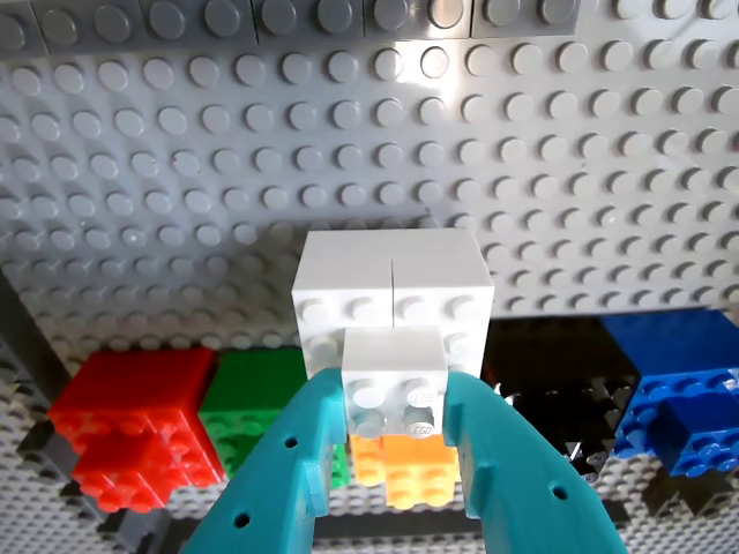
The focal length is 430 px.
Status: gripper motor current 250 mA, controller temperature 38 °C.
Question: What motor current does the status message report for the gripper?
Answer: The reported gripper motor current is 250 mA.

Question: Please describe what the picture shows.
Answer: A teal two-fingered gripper is holding a small white toy brick above a grey studded surface, with red, green, white, orange, black and blue bricks arranged in a row.

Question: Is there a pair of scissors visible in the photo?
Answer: No, there is not.

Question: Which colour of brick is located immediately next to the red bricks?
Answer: The green bricks are immediately next to the red bricks.

Question: Is the small white brick near (396,367) less than 10 cm from the camera? (Y/N)
Answer: Y

Question: From the viewpoint of this shot, is the spot at (646,365) under 20 cm away? (Y/N)
Answer: Y

